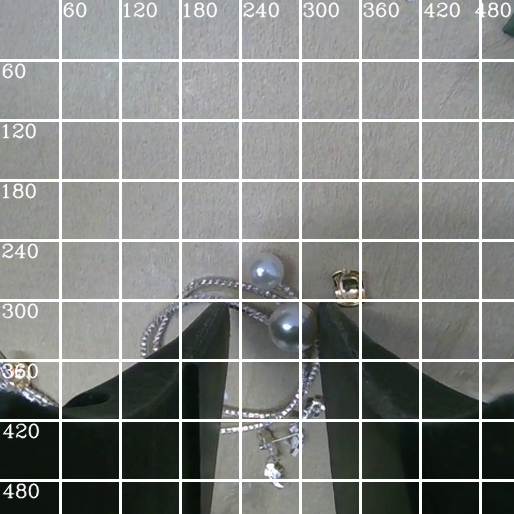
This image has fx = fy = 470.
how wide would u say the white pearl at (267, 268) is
1.1 cm.
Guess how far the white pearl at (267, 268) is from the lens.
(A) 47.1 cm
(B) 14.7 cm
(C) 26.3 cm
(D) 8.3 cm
B
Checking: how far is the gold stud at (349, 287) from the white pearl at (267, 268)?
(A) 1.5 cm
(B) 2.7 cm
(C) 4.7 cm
B
